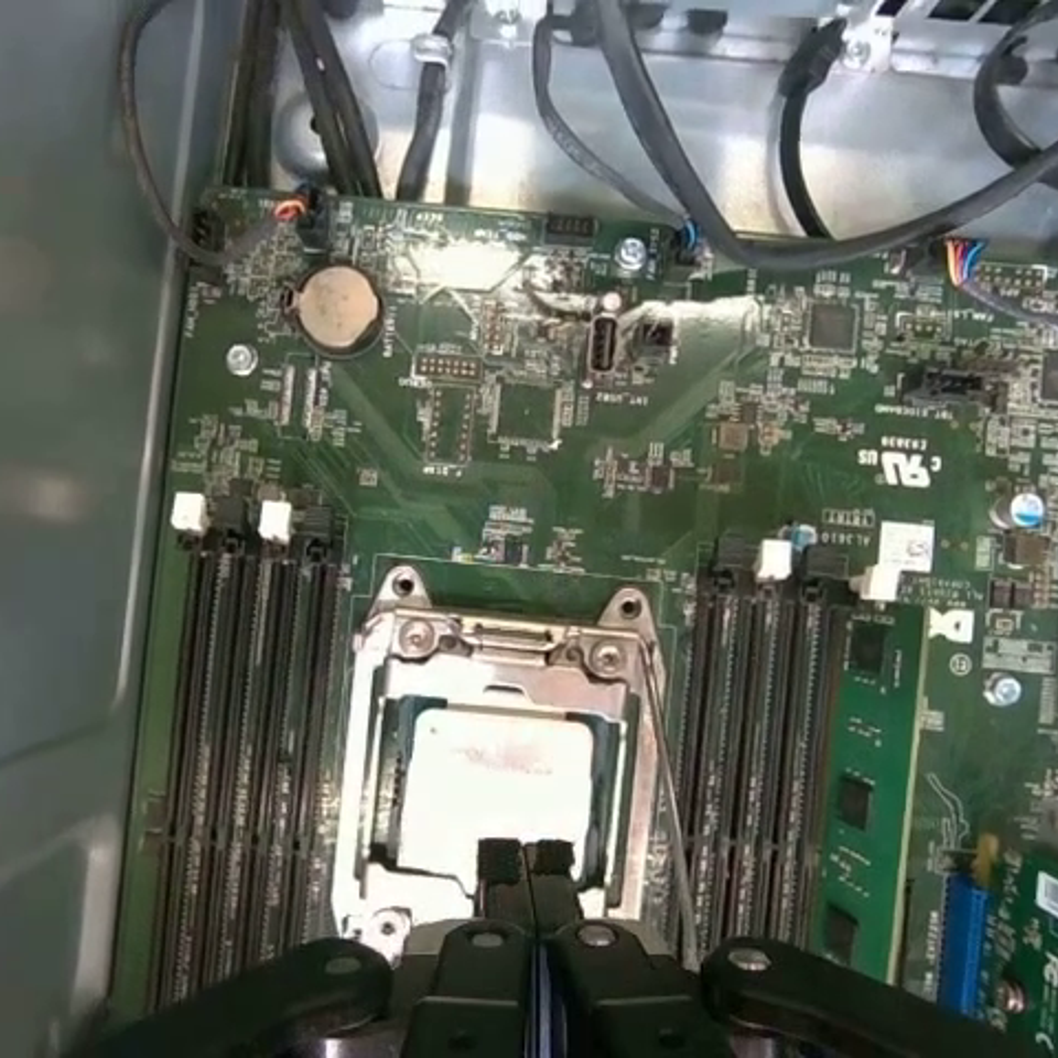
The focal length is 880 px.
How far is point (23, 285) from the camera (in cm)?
15.5
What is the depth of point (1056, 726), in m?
0.21
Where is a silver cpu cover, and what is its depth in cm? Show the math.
Pixel: (494, 726)
Endpoints: (345, 755), (655, 782)
Size in the image = √((655 − 345)² + (782 − 755)²) = 311 px
Physical size ≈ 7.5 cm
Depth = focal length × physical size / size in the image = 880 × 7.5 / 311 = 21.2 cm
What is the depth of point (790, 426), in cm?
21.6
